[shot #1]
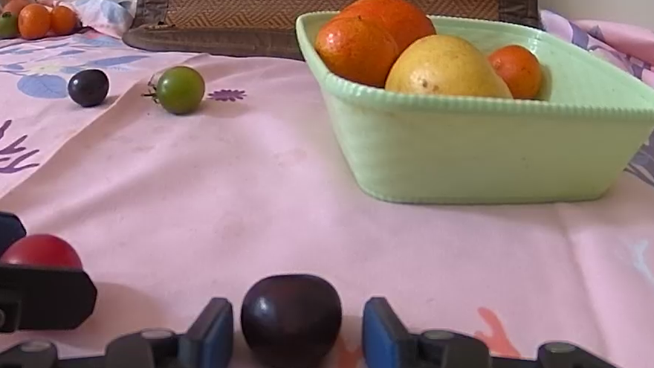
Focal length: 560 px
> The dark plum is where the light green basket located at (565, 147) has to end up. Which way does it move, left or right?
Left.
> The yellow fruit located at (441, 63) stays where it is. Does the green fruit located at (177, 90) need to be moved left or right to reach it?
Right.
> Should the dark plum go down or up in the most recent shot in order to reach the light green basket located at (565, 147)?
Up.
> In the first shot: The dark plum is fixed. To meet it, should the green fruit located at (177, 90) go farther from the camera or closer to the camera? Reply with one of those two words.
Closer.
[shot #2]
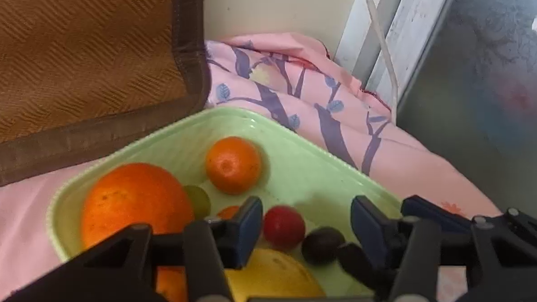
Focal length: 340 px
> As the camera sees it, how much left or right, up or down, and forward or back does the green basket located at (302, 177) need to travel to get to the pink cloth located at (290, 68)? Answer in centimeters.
Left: 2 cm / up: 11 cm / forward: 18 cm.
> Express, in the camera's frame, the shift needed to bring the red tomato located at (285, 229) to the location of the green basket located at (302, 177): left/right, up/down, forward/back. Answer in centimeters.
Right: 1 cm / up: 3 cm / forward: 4 cm.
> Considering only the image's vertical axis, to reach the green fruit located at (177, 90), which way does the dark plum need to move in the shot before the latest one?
Up.
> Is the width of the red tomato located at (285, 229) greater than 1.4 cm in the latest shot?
Yes.
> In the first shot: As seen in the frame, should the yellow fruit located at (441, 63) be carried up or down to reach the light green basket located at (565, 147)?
Down.
